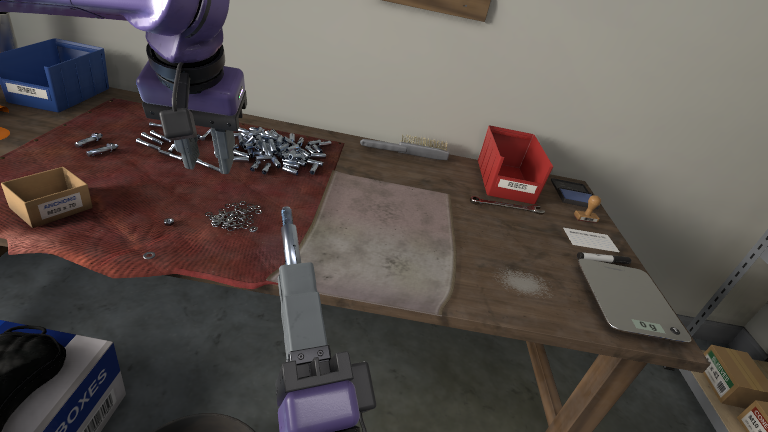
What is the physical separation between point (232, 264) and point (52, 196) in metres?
0.349

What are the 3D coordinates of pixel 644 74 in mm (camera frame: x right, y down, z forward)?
(776, -421, 1283)

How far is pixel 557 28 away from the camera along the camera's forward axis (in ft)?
4.044

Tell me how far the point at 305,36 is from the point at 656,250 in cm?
146.1

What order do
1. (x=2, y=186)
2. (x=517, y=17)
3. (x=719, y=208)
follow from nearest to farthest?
(x=2, y=186) < (x=517, y=17) < (x=719, y=208)

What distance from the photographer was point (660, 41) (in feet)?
4.043

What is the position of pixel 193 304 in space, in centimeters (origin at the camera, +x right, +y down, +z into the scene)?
(-66.1, 30.7, 149.4)

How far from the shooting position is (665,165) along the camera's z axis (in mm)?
1433

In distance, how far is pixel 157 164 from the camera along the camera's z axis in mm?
1041

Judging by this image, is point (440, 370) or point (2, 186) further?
point (440, 370)

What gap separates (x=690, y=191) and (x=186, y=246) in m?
1.578

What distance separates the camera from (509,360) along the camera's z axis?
1.542 meters

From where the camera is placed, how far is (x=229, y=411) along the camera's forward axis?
1.206 m

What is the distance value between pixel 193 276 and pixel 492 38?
40.60 inches

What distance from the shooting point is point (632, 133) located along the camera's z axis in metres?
1.382

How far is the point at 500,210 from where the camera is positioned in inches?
45.96

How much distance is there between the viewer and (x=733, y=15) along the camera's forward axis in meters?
1.185

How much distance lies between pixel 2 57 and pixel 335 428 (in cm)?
139.9

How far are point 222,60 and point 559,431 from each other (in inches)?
45.19

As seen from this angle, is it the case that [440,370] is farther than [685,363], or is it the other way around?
[440,370]

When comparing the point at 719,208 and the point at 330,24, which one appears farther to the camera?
the point at 719,208

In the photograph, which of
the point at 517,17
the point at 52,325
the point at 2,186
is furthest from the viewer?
the point at 52,325

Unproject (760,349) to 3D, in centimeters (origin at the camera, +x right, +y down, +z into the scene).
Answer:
(147.9, 52.4, 169.2)
